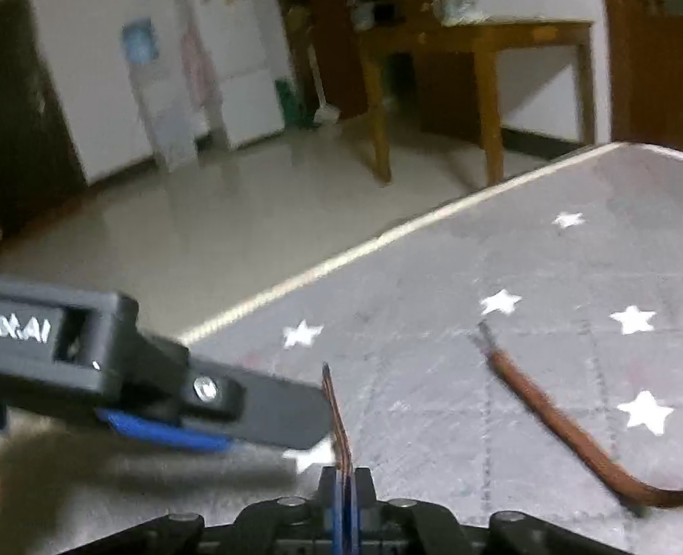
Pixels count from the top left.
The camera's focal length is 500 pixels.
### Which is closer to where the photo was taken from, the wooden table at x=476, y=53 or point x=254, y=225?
The wooden table at x=476, y=53

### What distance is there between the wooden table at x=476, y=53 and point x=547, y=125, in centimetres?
94.2 centimetres

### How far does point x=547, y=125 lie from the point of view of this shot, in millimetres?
2375 millimetres

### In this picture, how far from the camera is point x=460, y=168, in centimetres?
252.6 centimetres

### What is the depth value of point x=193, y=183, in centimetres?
333.8 centimetres

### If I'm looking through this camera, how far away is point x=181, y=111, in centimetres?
375.2 centimetres

